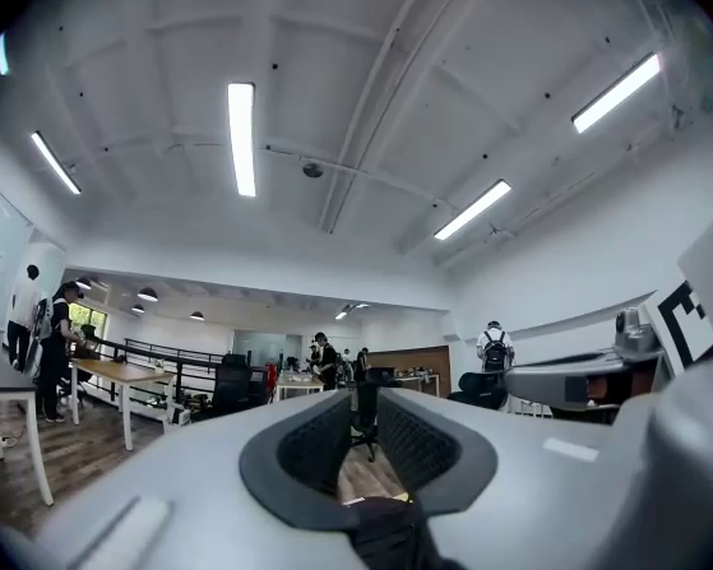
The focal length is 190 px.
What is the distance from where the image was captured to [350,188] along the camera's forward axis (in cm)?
268.2

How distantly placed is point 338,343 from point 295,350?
1233mm

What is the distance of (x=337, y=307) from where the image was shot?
5.658 meters

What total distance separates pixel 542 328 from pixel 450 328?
1.891 m

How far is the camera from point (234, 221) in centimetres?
303.3

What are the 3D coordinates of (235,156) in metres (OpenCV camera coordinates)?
(-1.136, -1.219, 1.468)

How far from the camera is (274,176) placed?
267.0 centimetres

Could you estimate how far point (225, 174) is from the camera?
252.0cm

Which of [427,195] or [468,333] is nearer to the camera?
[427,195]

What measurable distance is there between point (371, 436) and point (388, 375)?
0.800 metres

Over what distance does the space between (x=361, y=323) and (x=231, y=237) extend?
4.170 metres

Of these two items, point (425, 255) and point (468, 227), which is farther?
point (425, 255)

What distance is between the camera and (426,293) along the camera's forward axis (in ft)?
13.063

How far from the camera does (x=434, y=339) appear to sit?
186.88 inches

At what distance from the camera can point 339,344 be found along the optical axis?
5366mm

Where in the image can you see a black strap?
[388, 534]

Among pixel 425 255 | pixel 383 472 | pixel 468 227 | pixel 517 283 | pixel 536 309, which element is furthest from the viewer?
pixel 425 255

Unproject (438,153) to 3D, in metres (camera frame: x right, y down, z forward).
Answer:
(1.061, -1.765, 2.176)
